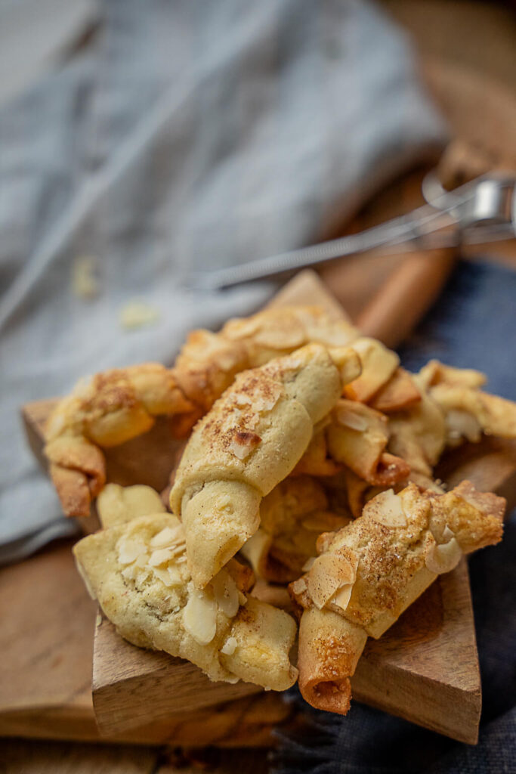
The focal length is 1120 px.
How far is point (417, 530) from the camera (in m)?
0.297
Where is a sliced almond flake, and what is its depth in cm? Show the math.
Pixel: (199, 616)
Edges: (191, 583), (204, 644)
Apparent span = √((204 − 191)² + (644 − 583)²) = 62 px
Real span ≈ 1.6 cm
Distance from the camera = focal length × real span ÷ apparent span = 1120 × 1.6 ÷ 62 = 28.9 cm
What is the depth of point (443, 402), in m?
0.346
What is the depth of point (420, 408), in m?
0.339
